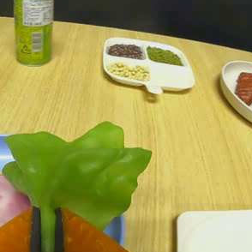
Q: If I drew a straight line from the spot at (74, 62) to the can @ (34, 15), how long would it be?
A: 132 mm
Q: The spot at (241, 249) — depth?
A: 250 mm
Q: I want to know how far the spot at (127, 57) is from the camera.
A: 509 mm
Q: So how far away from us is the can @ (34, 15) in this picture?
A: 378 mm
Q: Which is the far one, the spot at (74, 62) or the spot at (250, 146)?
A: The spot at (74, 62)
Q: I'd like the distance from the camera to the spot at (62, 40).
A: 550 mm
